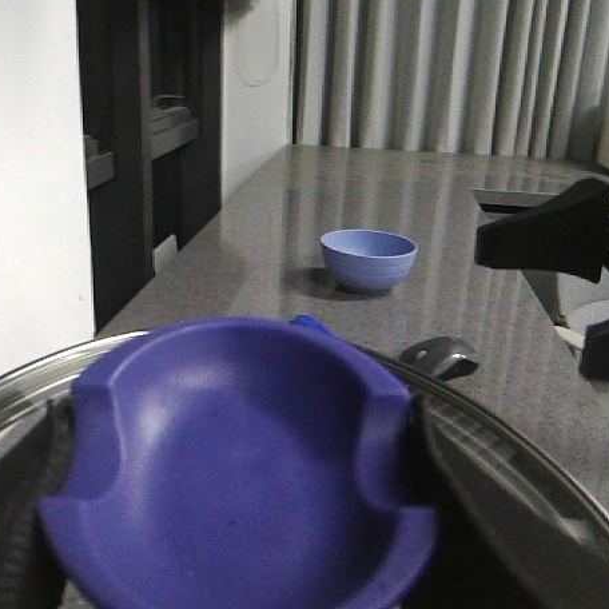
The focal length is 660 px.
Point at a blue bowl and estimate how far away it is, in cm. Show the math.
Position in the image: (367, 261)
Opposite edges: (325, 261), (413, 261)
Apparent size = 413 − 325 = 88 px
Actual size ≈ 12.8 cm
Distance from the camera = focal length × actual size / apparent size = 660 × 12.8 / 88 = 96.0 cm
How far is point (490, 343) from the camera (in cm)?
85.1
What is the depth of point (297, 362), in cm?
11.8
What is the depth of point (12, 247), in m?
0.619
